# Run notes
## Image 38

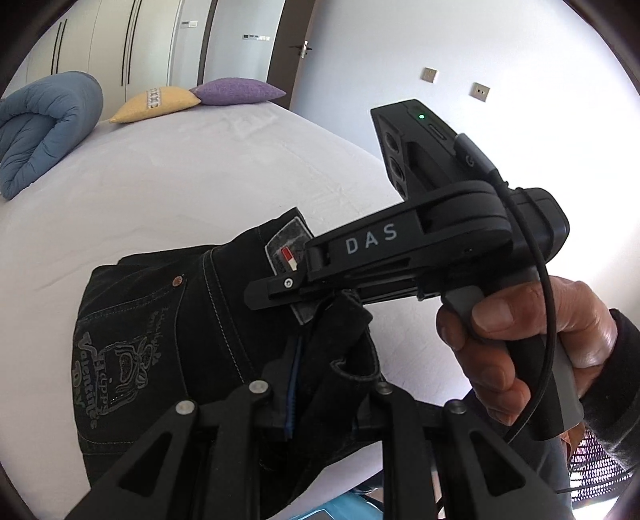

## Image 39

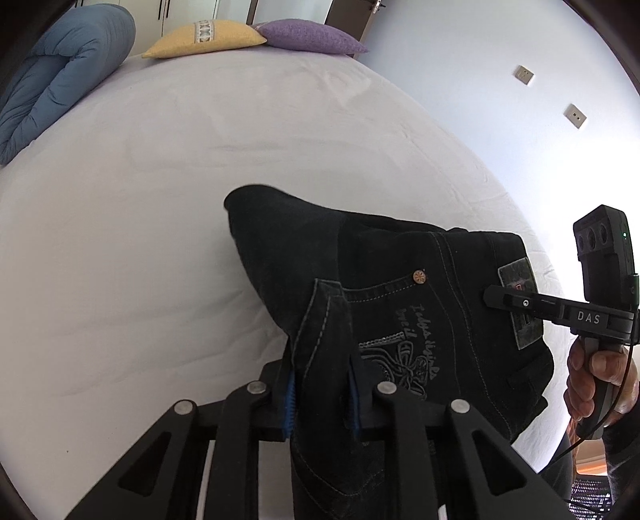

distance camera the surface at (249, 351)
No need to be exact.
17 cm.
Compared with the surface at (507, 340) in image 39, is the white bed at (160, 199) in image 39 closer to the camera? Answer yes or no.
No.
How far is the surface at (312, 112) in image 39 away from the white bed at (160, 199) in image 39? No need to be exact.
28 cm.
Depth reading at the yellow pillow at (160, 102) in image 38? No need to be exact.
67 cm.
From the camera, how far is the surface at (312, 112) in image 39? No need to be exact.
35 cm.
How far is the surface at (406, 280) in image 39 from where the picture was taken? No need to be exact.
16 cm.
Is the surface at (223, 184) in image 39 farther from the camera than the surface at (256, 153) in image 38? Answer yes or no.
No.
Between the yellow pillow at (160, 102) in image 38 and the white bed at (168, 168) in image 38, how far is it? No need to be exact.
64 cm.
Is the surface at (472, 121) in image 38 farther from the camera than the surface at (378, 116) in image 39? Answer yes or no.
Yes.
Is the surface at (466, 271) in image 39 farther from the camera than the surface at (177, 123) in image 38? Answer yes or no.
No.
